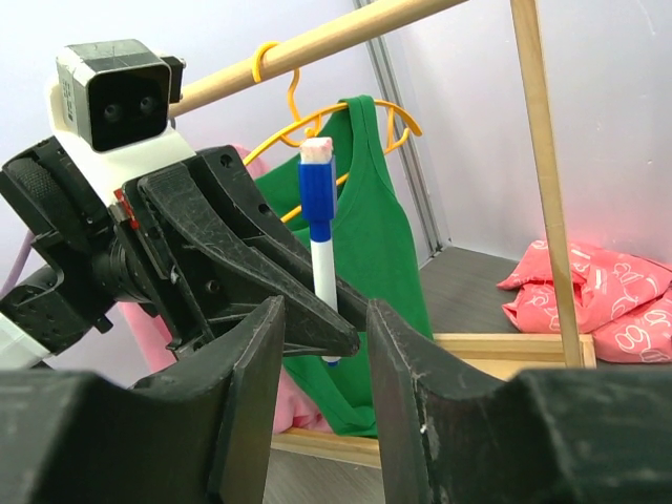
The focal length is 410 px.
Seen from the camera, the capped pen located at (323, 246) lies at a depth of 16.7cm.
From the lens, the spot at pixel (544, 263) is about 78.2cm away.
The spot at pixel (237, 193) lies at roughly 21.0cm from the camera.
How much farther the spot at pixel (576, 269) is than the spot at pixel (74, 119) from the camera: 47.8cm.
The estimated depth of the spot at pixel (190, 277) from the camera is 19.9cm.
The spot at pixel (184, 258) sits 19.7cm from the camera.
The estimated depth of the spot at pixel (553, 167) from the camera is 37.2cm.
